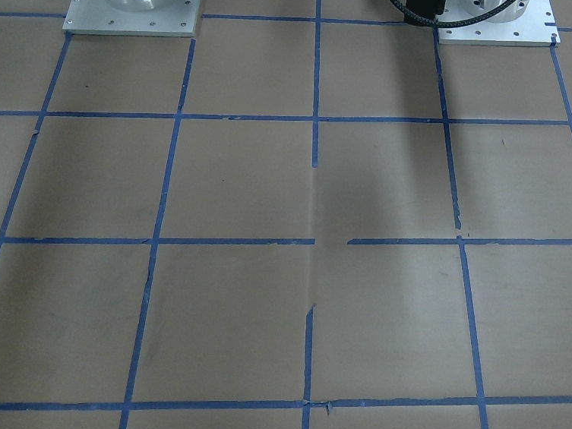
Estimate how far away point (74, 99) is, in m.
0.965
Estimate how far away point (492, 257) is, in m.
0.856
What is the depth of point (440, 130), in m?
0.971
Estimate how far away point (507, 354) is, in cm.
77.9
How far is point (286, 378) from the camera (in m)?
0.746
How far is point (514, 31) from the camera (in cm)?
108.2
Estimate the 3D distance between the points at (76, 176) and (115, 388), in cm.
36.1
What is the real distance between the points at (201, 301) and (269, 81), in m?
0.426
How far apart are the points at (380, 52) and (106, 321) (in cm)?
67.4
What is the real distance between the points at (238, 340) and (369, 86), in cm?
51.2
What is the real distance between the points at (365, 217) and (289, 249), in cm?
13.5
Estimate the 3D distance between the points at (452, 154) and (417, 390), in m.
0.400
